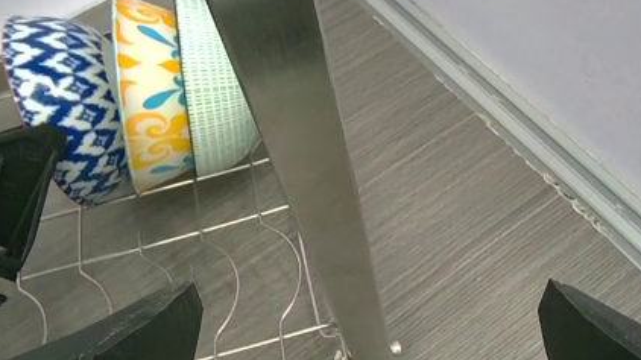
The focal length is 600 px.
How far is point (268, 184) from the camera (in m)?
0.430
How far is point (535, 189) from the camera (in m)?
0.404
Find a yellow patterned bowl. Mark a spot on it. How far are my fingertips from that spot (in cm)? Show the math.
Where the fingertips would meet: pixel (367, 297), depth ≈ 14.9 cm
Yellow patterned bowl: pixel (146, 32), depth ≈ 31.8 cm
Ahead = object depth − fingertip depth = 31.8 − 14.9 = 16.9 cm
Right of the fingertips ≈ -12.1 cm
Down from the fingertips ≈ -12.1 cm
Distance = √(ahead² + right² + down²) = √(16.9² + (-12.1)² + (-12.1)²) = 24.1 cm
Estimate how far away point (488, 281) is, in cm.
37.5
